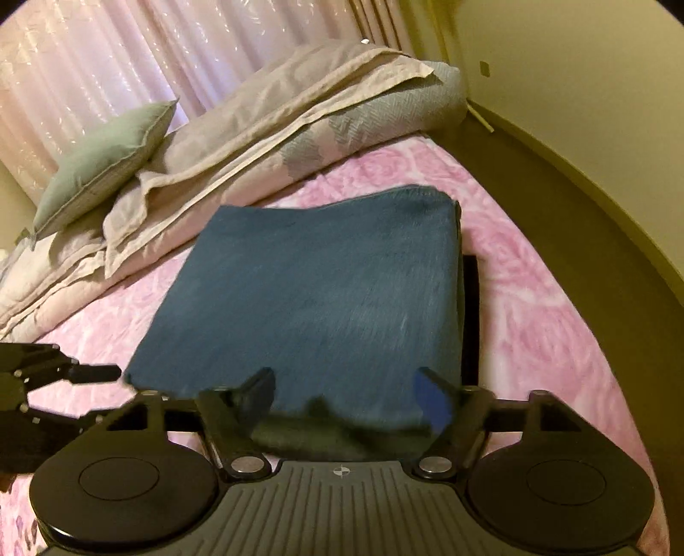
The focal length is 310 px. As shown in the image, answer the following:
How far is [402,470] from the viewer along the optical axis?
5.5cm

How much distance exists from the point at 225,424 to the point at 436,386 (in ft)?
0.222

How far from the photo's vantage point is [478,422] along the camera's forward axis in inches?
2.83

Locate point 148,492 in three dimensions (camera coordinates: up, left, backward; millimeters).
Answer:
(-35, 34, -42)

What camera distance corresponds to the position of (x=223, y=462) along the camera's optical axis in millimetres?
56

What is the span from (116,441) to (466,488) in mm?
75

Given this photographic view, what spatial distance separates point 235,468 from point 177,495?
0.014 meters

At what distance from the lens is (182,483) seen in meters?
0.045

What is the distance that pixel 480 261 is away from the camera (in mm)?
295

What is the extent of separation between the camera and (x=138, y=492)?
0.133ft

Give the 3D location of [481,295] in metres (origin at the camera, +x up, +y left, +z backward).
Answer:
(0.001, -0.132, -0.272)

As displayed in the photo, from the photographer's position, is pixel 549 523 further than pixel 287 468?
No

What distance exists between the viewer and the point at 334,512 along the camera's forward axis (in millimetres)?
44

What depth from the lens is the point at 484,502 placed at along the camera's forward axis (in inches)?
1.65

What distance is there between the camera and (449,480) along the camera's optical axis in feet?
0.168

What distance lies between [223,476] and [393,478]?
1.31 inches

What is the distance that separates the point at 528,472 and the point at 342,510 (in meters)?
0.037

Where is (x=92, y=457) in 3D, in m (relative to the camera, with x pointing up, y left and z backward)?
(-0.034, 0.052, -0.045)

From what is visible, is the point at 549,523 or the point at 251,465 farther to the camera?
the point at 251,465

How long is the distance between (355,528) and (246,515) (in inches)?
0.71
